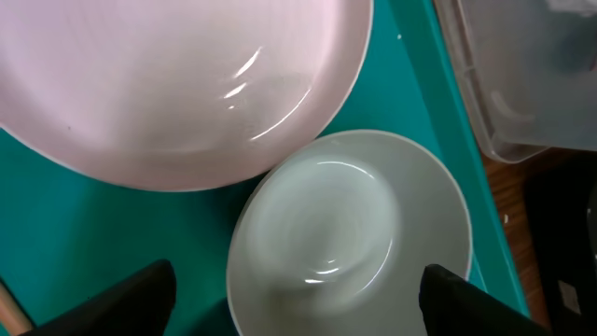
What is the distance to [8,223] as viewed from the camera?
0.466 feet

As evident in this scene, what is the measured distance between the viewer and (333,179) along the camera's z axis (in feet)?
0.572

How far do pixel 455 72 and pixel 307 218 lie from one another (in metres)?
0.129

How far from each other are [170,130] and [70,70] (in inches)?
1.95

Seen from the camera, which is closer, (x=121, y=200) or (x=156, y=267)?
(x=156, y=267)

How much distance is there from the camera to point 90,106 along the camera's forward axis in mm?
139

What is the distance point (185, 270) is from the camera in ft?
0.541

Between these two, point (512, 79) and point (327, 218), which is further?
point (512, 79)

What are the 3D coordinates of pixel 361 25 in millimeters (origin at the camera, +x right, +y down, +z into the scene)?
(33, -76, 160)

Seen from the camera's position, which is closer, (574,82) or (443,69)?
(443,69)

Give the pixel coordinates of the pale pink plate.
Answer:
[177, 84]

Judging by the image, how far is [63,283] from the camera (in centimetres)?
15.0

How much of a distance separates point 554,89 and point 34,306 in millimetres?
341

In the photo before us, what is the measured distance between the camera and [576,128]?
0.216 meters

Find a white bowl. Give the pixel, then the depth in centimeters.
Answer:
[350, 232], 18.0 centimeters

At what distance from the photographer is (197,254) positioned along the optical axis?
0.544 ft

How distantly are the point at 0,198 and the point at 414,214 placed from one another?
20.9cm

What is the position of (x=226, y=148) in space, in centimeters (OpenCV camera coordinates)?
(-3.9, -1.0, 16.0)

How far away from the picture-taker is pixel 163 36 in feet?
0.487
